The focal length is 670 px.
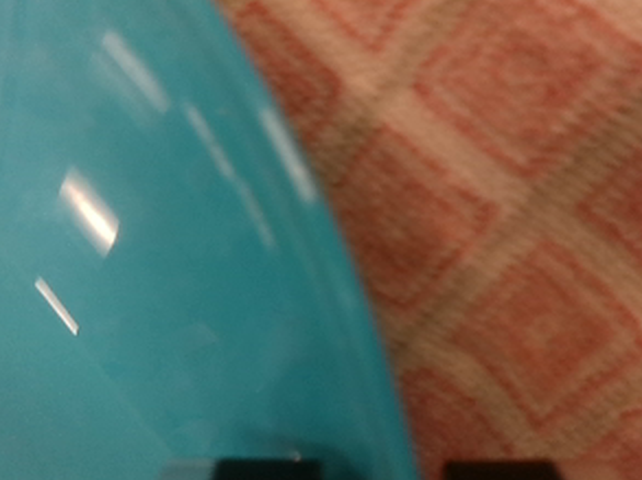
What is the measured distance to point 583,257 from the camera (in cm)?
7.1

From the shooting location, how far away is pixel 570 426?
0.077 m

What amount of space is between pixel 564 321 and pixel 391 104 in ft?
0.101

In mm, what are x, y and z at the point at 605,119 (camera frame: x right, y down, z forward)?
(28, -12, 66)

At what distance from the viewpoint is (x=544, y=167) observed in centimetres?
7.0

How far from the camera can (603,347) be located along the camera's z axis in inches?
2.88

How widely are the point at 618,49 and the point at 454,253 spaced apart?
27 mm

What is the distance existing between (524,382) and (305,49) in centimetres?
4.6

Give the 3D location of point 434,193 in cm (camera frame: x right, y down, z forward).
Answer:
(1.3, -0.5, 7.6)

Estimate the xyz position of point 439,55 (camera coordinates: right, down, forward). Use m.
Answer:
(0.013, -0.020, 0.072)

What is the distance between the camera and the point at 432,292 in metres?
0.079

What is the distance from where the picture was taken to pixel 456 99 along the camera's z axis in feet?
0.237

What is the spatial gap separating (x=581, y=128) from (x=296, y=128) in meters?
0.032

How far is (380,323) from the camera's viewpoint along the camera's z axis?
8.2 centimetres

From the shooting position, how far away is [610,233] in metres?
0.070

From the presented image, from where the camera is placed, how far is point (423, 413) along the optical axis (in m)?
0.084

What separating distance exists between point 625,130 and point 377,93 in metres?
0.026

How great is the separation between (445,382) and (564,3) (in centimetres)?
4.4
